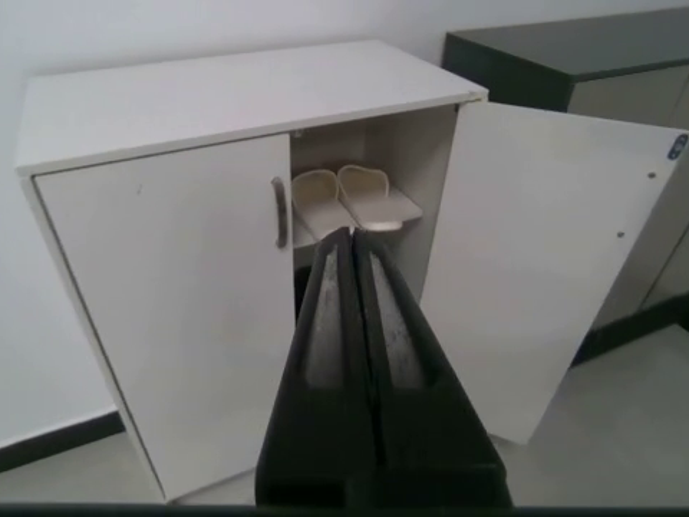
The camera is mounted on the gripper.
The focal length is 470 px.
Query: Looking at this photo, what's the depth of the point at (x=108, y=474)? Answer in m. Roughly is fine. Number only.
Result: 0.97
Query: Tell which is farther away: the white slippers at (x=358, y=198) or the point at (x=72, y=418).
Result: point at (x=72, y=418)
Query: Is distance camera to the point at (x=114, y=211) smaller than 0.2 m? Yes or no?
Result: No.
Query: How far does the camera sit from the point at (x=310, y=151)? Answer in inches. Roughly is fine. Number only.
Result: 34
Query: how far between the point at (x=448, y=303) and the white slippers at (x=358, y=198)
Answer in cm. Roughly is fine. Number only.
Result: 23
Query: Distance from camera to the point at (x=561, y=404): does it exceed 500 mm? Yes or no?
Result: Yes.
